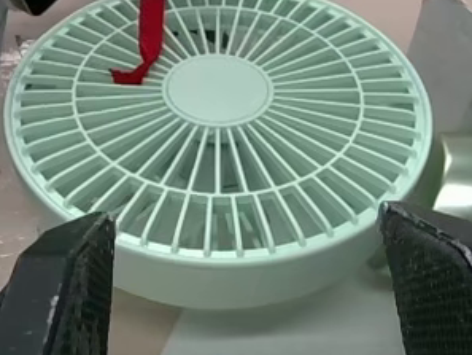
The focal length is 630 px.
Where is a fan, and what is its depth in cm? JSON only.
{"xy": [221, 121], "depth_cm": 20.7}
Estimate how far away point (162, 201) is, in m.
0.183
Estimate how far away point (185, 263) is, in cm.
17.2
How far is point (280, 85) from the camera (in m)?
0.224
